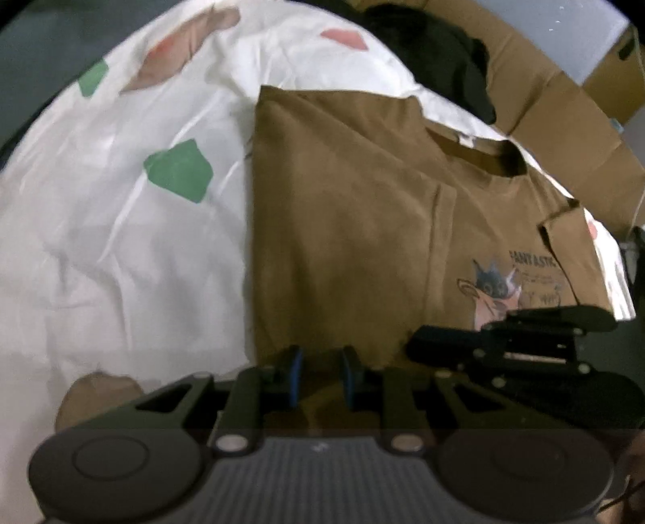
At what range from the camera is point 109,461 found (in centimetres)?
4.5

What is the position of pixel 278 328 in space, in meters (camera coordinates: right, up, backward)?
(-0.022, -0.025, -0.156)

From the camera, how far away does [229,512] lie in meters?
0.038

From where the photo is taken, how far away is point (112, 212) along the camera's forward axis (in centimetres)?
16.3

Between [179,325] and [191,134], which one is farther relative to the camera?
[191,134]

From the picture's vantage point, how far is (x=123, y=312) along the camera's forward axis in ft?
0.479

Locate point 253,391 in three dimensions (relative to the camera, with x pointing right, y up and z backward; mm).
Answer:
(-20, -34, -86)

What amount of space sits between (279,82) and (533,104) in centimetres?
54.2

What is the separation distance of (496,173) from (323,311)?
1.093 feet

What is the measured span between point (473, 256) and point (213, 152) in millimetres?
241

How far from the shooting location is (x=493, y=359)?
0.126 meters

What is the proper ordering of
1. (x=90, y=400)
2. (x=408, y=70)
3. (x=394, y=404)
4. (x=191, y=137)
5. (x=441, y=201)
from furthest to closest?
(x=408, y=70), (x=441, y=201), (x=191, y=137), (x=90, y=400), (x=394, y=404)

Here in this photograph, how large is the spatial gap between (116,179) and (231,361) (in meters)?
0.161

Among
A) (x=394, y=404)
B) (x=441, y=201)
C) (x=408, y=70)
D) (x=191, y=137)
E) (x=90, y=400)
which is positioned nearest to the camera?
(x=394, y=404)

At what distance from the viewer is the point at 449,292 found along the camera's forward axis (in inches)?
8.61

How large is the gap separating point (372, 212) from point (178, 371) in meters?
0.169

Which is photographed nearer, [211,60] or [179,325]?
[179,325]

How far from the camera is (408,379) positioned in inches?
3.56

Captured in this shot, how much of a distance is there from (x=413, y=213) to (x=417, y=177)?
4.5cm

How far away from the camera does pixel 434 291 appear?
0.209 metres

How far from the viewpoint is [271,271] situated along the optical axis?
0.544 feet

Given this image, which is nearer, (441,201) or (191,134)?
(191,134)

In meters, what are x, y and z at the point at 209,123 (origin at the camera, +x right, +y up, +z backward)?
(-0.097, 0.141, -0.223)
